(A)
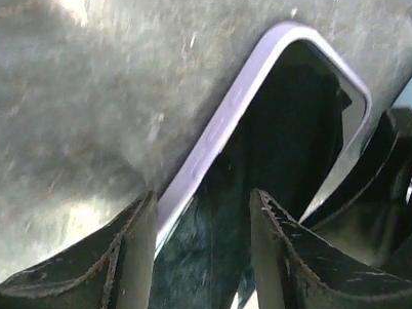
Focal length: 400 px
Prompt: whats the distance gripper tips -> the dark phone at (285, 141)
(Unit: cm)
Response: 4.6cm

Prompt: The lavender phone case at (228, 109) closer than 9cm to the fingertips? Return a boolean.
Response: True

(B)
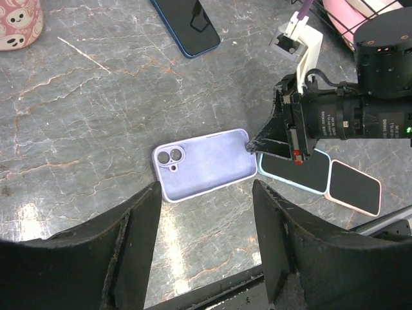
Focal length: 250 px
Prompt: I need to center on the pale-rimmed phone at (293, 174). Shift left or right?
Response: Right

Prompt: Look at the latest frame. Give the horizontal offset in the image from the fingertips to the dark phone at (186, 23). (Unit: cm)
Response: 3.1cm left

